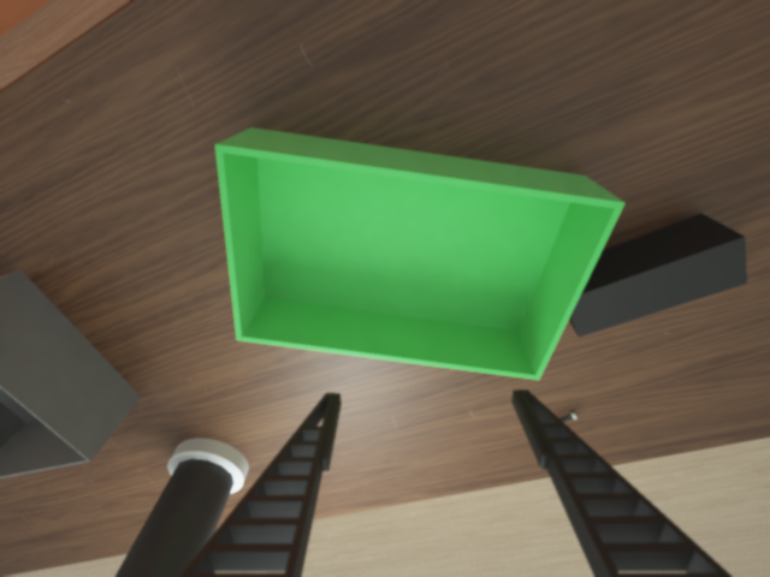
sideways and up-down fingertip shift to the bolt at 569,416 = 168 mm to the right and 173 mm down
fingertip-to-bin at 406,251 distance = 167 mm
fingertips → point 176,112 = 248 mm
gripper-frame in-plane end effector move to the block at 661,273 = 167 mm to the right and 6 mm up
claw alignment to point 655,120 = 154 mm to the right and 99 mm up
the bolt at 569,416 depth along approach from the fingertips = 186 mm
